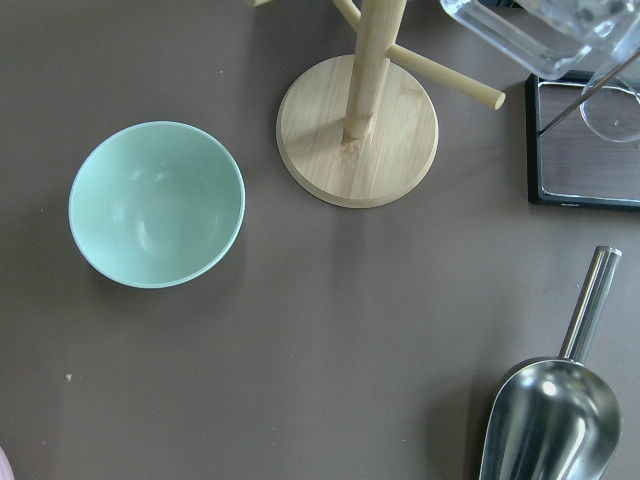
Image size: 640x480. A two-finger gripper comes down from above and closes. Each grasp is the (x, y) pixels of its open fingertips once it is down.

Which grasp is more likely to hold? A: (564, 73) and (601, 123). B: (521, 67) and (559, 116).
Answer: A

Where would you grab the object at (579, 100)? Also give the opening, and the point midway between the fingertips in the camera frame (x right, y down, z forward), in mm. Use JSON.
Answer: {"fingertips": [[575, 82], [600, 107]], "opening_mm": 27, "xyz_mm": [210, -113, 363]}

